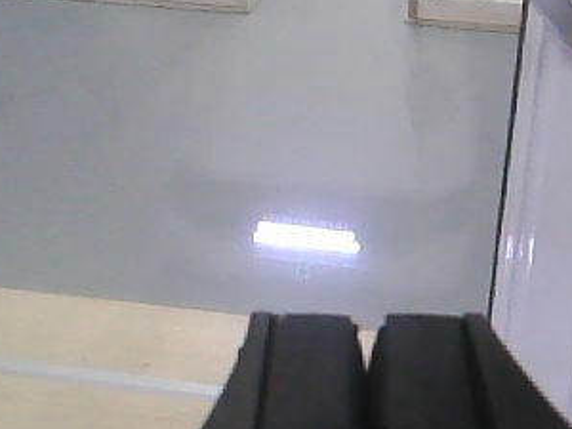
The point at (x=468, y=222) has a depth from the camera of 764 mm.
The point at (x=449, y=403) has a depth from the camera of 95 mm.
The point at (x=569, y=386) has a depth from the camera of 793 mm.
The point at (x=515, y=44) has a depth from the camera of 678 mm.
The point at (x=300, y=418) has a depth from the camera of 94 mm.
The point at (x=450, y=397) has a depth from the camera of 96 mm.
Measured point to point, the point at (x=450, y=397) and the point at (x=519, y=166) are 634 mm apart.
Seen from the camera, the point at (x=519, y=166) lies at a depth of 707 mm.
